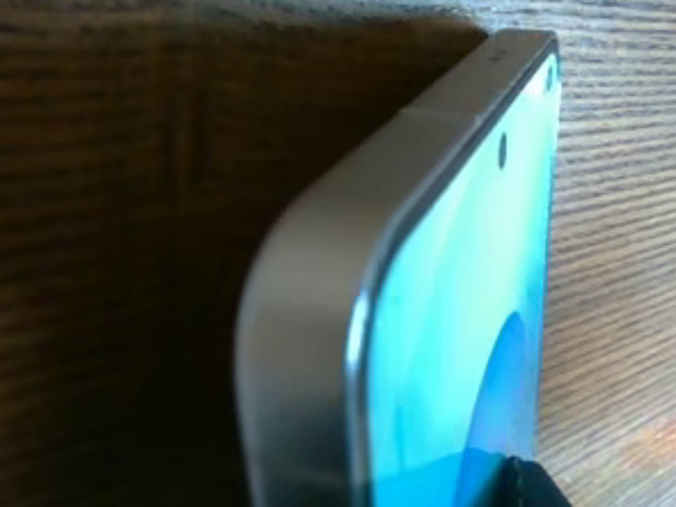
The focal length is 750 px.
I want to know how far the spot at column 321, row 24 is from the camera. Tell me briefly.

Roughly 0.08 m from the viewpoint.

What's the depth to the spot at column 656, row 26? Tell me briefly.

0.11 m, roughly.

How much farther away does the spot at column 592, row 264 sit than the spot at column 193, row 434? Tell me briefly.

Something like 0.04 m.

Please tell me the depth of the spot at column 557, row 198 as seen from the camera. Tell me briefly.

0.11 m from the camera.

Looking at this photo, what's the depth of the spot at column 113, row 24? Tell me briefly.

I'd say 0.06 m.

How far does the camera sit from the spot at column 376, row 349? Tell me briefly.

Estimated at 0.05 m.

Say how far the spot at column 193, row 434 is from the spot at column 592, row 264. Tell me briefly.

About 0.07 m apart.

